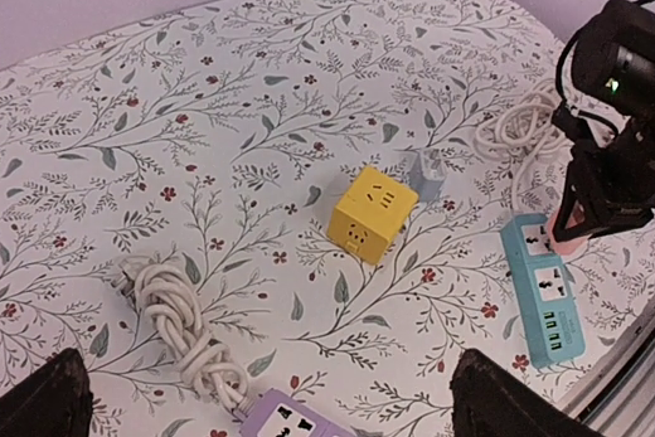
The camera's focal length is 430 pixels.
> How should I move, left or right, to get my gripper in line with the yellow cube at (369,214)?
right
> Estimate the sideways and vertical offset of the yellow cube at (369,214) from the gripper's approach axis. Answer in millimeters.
right: 85 mm, then down: 108 mm
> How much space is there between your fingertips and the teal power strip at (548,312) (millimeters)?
roughly 367 mm
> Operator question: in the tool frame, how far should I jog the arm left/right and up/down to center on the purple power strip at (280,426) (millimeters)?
right: 7 mm, then down: 216 mm
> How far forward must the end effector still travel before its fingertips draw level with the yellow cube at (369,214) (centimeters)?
roughly 24.9 cm
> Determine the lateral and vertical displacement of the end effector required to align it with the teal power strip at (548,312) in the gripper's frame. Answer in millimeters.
right: 263 mm, then down: 183 mm
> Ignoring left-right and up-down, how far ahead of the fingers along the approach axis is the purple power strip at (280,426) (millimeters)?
roughly 112 mm
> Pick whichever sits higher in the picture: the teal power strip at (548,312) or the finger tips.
the teal power strip at (548,312)
